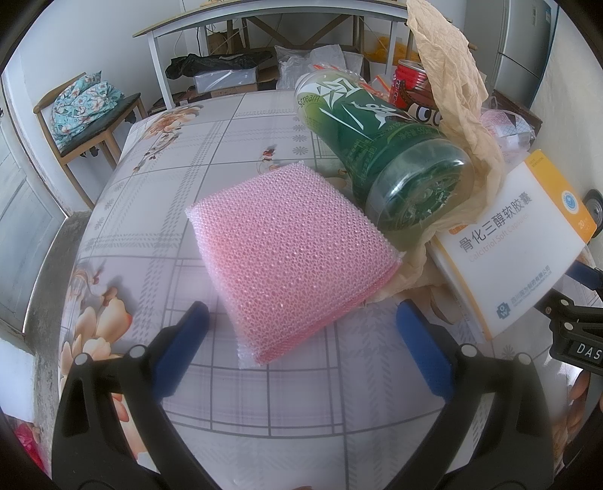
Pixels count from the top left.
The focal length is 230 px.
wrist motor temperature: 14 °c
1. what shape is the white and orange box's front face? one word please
rectangular
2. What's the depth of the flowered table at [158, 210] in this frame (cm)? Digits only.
17.6
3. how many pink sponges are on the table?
there is one pink sponge.
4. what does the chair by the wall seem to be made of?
its frame looks like it's made of wood.
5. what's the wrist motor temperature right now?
14 °c
